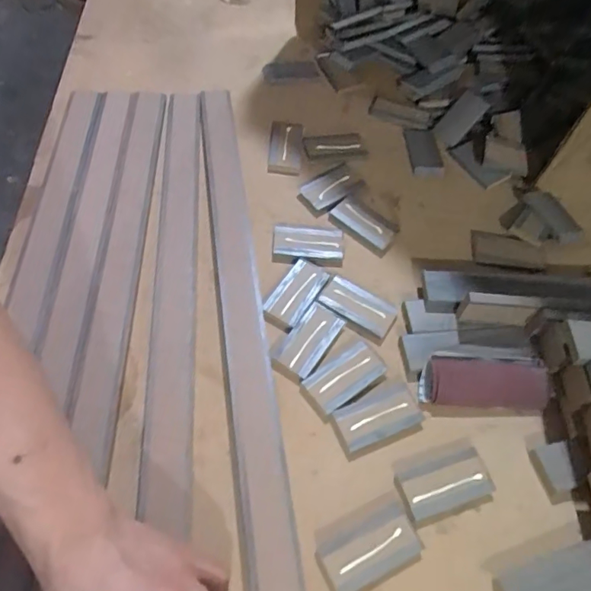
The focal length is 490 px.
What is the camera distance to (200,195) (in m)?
0.578

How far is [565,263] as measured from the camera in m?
0.570

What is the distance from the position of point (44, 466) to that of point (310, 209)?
39.6 cm

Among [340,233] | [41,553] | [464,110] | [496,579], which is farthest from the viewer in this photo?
[464,110]

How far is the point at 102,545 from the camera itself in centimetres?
31.1

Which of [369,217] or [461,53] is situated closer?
[369,217]

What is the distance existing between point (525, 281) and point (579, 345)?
0.116 m

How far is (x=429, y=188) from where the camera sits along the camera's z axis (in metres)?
0.620

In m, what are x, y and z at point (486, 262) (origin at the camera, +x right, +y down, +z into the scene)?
(0.218, -0.038, 0.561)

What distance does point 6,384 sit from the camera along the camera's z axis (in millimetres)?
287

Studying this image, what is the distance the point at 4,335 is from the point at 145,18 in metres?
0.659

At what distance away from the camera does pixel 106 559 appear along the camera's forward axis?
1.005 feet

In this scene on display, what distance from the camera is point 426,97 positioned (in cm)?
68.7

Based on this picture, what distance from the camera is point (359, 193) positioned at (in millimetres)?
604

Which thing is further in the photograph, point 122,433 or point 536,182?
point 536,182

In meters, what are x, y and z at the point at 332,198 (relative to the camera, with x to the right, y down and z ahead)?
(0.045, -0.117, 0.593)

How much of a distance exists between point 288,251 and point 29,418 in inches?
12.66

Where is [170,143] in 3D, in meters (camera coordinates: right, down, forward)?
(-0.158, -0.193, 0.623)

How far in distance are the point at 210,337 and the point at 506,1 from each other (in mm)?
644

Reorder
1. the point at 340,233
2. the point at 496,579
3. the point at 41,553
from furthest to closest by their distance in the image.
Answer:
the point at 340,233
the point at 496,579
the point at 41,553

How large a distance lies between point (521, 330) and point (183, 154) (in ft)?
1.442

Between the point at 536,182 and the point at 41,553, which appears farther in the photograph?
the point at 536,182

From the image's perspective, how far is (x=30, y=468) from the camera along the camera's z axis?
0.971ft
